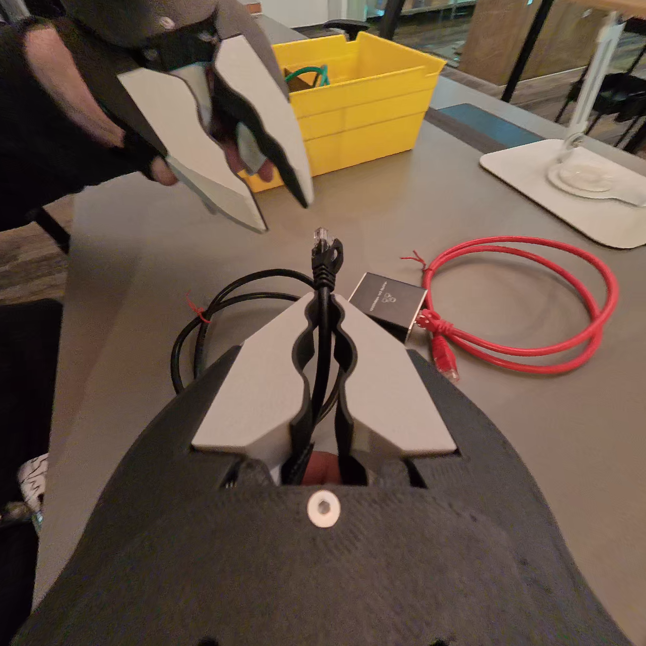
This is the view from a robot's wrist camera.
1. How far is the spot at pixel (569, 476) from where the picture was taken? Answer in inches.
6.8 inches
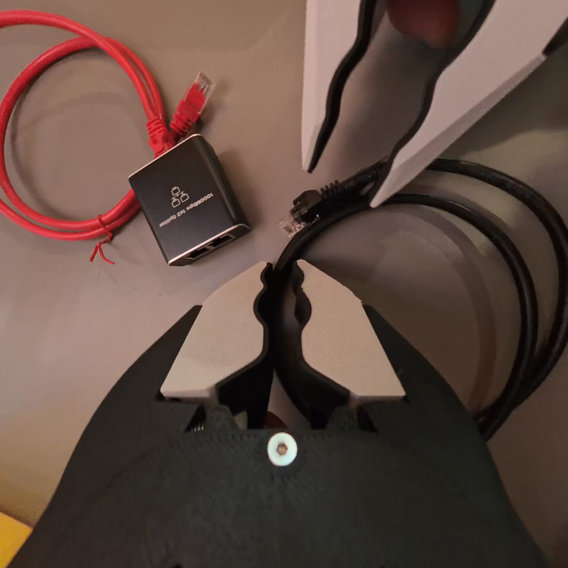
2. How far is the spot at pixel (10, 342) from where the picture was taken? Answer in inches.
7.4 inches
